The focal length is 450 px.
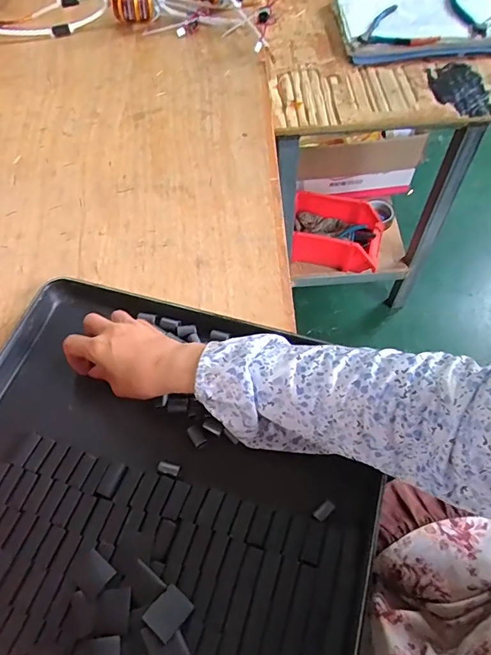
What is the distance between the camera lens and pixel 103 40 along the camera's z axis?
2.695ft

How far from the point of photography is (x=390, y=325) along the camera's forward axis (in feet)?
4.502

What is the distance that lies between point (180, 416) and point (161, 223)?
26.9 cm

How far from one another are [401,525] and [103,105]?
0.724 meters

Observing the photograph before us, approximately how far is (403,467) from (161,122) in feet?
1.962

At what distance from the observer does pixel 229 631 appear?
1.158 ft

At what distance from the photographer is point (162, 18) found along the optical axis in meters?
0.851

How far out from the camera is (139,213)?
1.967ft

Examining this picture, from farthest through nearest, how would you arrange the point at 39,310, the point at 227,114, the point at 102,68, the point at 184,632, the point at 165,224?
the point at 102,68 > the point at 227,114 > the point at 165,224 > the point at 39,310 > the point at 184,632

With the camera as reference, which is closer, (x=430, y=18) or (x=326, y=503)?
(x=326, y=503)

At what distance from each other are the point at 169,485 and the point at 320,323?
1.031m

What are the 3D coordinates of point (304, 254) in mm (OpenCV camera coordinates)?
(158, -193, 1210)

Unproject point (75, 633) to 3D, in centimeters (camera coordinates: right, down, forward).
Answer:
(-13.0, 23.4, 34.8)

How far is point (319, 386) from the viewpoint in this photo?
14.01 inches

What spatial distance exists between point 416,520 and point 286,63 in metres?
0.808

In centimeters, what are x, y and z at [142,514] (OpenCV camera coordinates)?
(-8.9, 16.2, 39.2)

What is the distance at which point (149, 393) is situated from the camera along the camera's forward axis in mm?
402

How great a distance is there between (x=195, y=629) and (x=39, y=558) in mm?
143

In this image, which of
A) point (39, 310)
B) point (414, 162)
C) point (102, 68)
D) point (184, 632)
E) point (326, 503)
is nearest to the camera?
point (184, 632)

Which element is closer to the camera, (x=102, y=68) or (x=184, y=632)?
(x=184, y=632)

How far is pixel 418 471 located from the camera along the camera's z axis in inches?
14.14

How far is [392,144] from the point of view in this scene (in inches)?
45.30

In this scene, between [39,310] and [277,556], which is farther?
[39,310]
